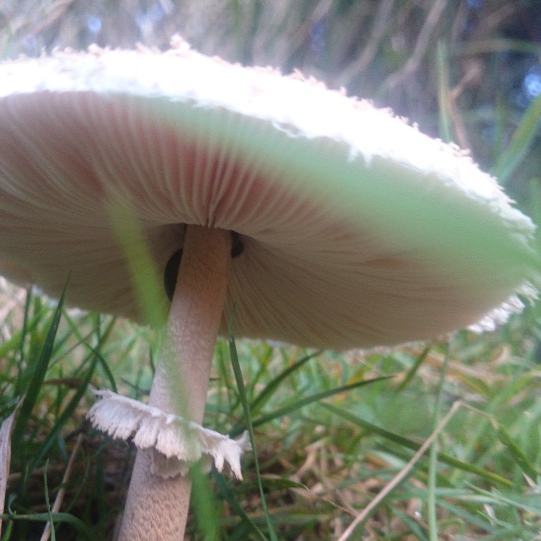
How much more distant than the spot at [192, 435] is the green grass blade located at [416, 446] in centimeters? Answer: 3 cm.
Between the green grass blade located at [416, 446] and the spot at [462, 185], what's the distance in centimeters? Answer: 9 cm.
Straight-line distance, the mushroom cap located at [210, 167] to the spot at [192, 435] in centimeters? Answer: 6 cm.
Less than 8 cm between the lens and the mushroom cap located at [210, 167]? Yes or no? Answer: No.
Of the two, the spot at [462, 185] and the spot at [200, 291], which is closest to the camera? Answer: The spot at [462, 185].
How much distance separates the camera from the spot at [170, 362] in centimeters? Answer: 16 cm.
